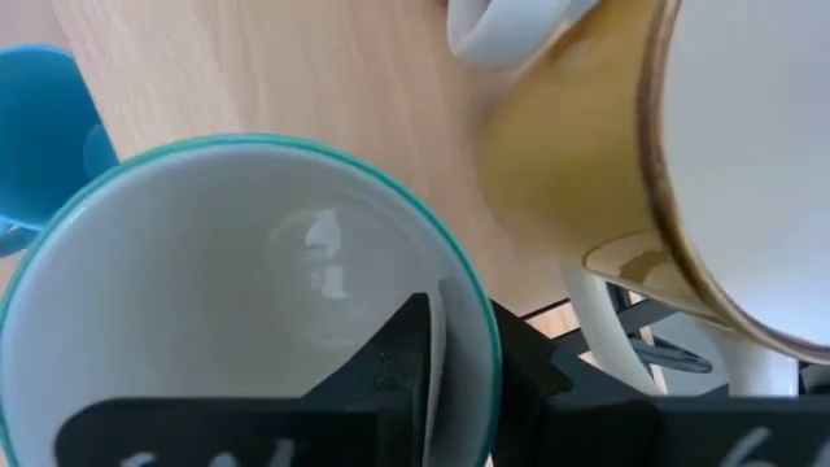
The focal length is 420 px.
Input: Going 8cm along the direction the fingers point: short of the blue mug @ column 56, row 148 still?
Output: Yep.
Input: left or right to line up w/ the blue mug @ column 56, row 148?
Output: Left.
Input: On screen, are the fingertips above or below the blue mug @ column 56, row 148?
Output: Below.
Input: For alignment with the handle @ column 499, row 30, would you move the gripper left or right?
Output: Right.
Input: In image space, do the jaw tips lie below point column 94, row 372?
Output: Nope.
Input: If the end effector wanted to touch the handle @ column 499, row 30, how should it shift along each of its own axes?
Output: 1.1cm to the right, 6.7cm up, 1.8cm forward.
